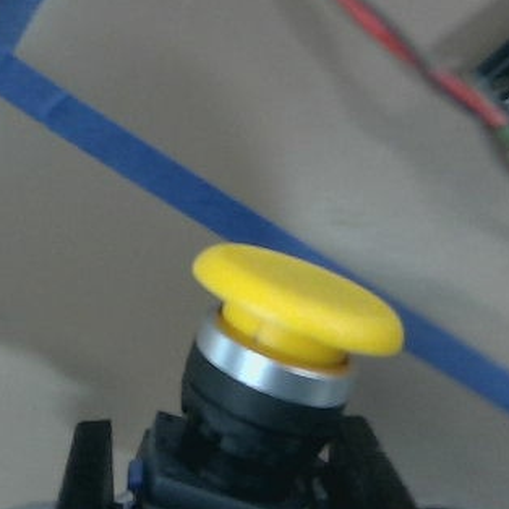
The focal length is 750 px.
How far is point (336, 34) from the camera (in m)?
0.185
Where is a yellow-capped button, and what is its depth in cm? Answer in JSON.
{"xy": [302, 315], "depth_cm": 13.0}
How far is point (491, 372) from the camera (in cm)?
20.2
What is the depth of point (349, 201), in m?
0.192
